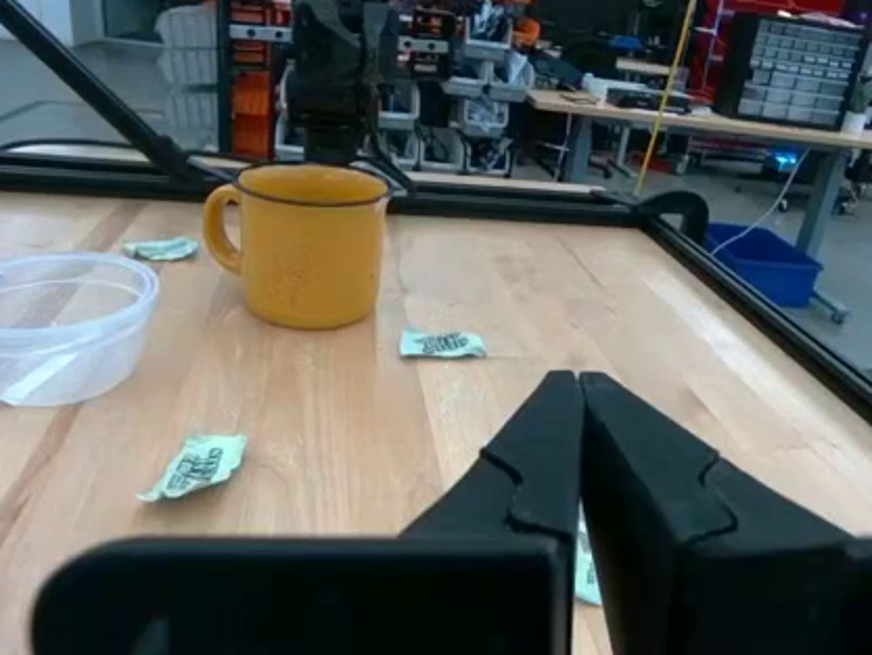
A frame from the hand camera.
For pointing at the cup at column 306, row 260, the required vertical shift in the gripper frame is down.
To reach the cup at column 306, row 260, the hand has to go left.
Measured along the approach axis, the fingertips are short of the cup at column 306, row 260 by 0.340 m.
